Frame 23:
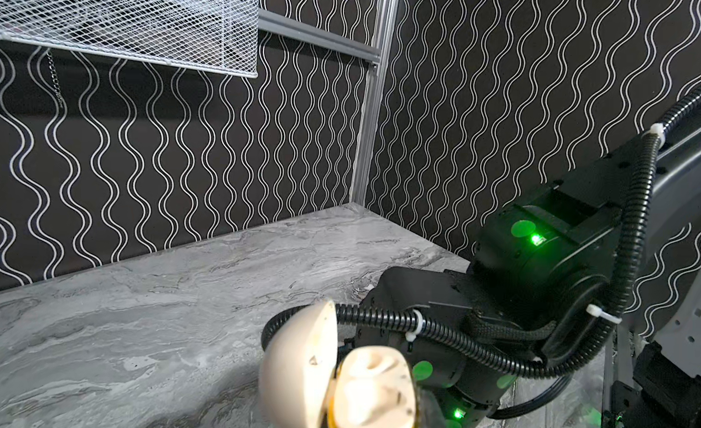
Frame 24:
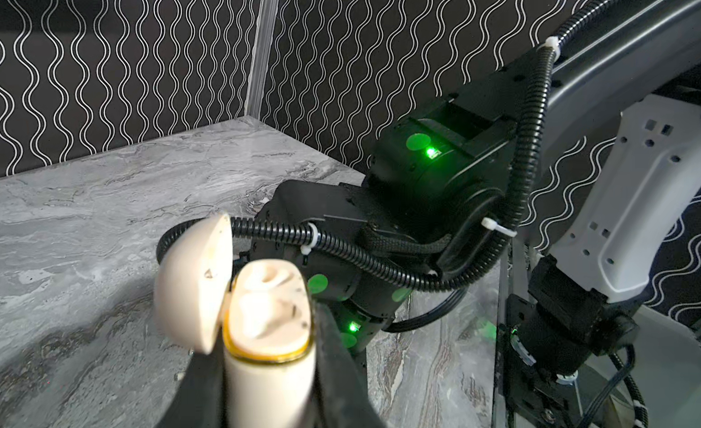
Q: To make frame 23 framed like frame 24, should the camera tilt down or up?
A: down
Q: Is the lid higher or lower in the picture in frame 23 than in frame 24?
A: lower
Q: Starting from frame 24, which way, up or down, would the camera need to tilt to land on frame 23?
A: up
